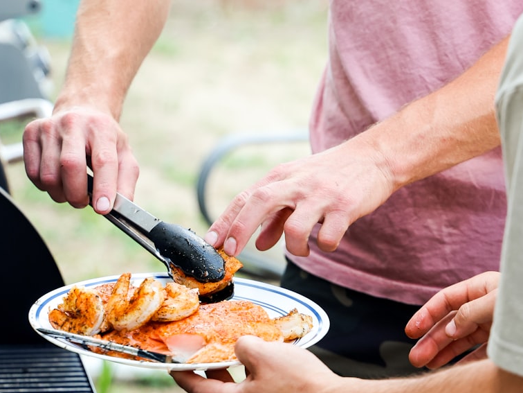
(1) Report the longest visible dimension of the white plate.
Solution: 0.28 m
